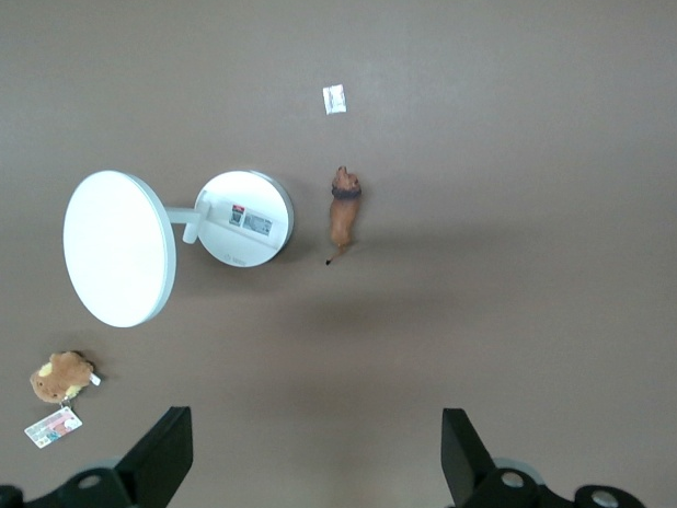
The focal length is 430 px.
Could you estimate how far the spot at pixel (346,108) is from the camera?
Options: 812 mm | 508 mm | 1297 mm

508 mm

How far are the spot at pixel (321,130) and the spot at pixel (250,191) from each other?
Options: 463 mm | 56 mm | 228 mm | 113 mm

113 mm

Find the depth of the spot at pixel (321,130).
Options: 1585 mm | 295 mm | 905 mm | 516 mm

516 mm

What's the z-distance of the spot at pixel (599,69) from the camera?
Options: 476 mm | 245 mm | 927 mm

476 mm

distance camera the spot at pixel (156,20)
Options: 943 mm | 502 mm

502 mm

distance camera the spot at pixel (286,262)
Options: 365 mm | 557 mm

557 mm

